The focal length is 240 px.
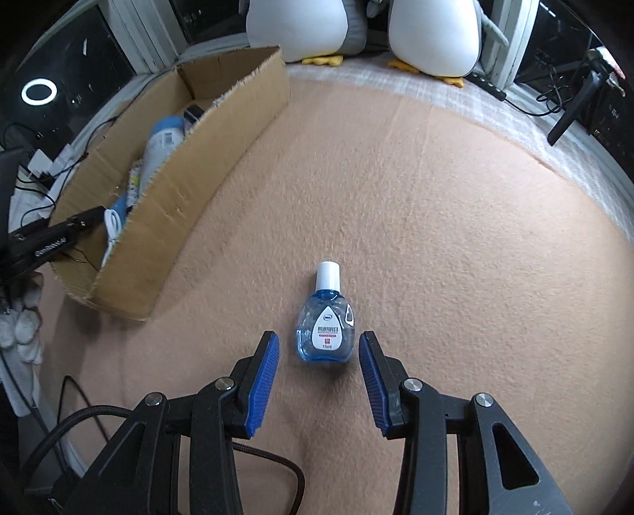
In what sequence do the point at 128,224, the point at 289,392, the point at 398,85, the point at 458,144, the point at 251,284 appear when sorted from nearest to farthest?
the point at 128,224 < the point at 289,392 < the point at 251,284 < the point at 458,144 < the point at 398,85

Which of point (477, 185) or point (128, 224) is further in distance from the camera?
point (477, 185)

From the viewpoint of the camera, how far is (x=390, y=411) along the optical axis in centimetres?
6.7

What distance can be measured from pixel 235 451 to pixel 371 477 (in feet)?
0.282

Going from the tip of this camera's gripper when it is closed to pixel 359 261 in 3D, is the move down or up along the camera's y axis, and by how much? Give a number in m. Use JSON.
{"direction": "up", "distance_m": 0.045}

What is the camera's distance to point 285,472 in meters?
0.113

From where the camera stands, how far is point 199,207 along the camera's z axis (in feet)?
0.529

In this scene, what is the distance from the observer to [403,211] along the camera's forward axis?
0.514 feet

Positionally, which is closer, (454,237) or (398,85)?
(454,237)

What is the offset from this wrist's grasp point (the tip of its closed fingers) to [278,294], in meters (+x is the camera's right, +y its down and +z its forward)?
(-0.025, -0.024, 0.018)

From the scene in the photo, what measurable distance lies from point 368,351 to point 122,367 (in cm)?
19.1

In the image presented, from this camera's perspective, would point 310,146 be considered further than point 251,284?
Yes

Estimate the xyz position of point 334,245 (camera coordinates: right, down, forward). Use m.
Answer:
(0.010, -0.019, 0.154)

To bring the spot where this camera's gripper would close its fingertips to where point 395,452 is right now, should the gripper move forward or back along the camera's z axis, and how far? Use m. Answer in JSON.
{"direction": "back", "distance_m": 0.018}

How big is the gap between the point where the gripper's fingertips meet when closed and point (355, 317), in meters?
0.025

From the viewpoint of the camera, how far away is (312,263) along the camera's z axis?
0.152 meters

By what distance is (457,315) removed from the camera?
13.2cm

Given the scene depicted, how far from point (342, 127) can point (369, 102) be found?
0.055 meters

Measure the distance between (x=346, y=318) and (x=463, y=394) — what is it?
0.090m

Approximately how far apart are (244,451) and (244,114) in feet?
0.777

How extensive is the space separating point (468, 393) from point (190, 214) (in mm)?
221

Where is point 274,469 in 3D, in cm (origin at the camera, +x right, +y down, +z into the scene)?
(-2.7, 12.0, 11.4)

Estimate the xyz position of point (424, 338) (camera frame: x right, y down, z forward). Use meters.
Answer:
(0.063, 0.038, 0.131)

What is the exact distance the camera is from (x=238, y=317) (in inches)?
5.73

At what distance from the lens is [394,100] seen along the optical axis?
0.651ft

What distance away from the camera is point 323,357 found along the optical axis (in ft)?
0.391

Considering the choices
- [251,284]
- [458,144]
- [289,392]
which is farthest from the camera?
[458,144]
